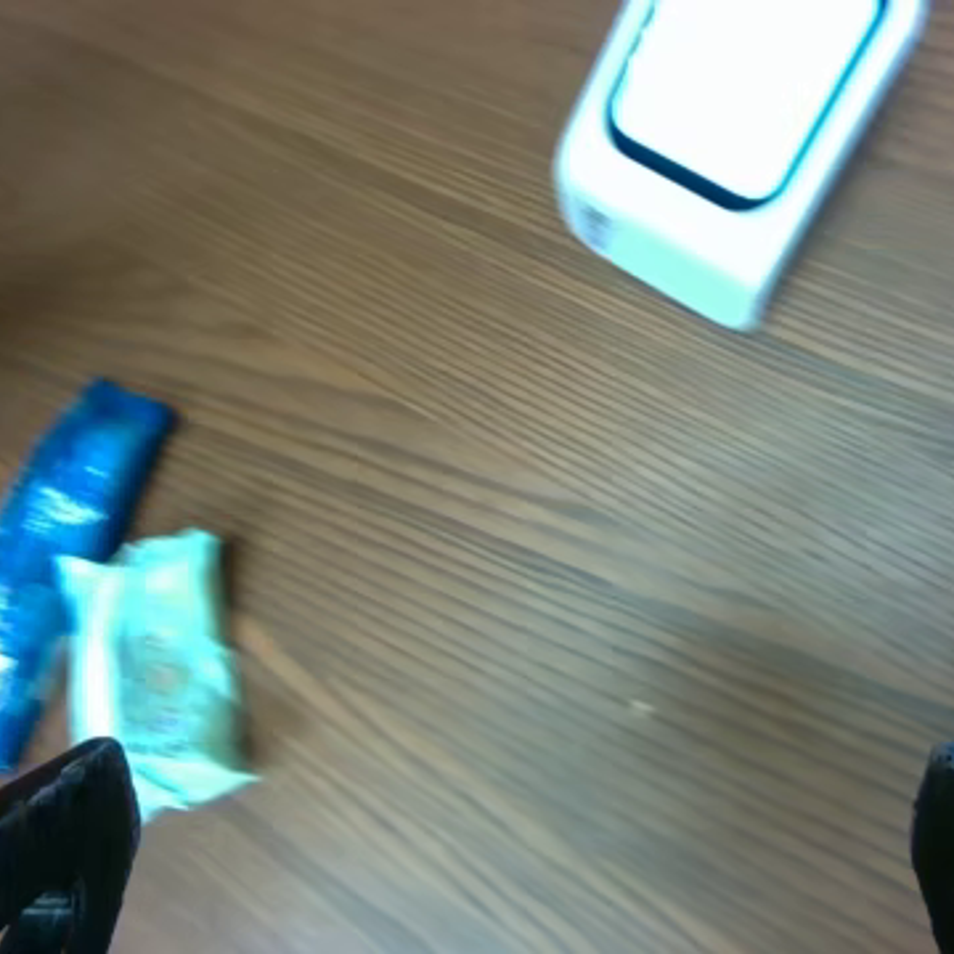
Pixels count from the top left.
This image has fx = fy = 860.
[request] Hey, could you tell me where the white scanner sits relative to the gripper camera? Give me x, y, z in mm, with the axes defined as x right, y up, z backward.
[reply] (71, 128, -281)
